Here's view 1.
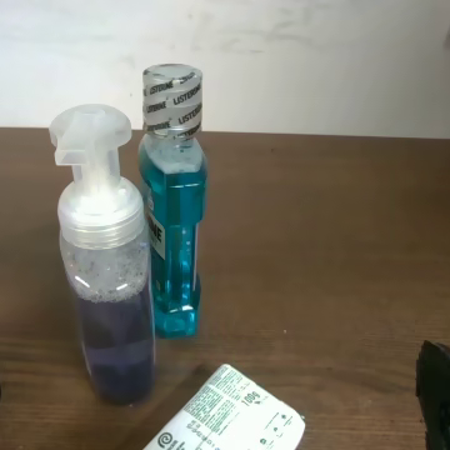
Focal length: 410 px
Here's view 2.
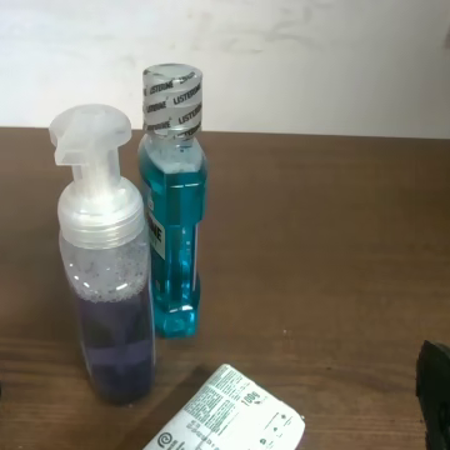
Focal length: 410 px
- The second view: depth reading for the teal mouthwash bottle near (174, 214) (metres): 0.222
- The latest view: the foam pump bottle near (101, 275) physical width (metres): 0.042
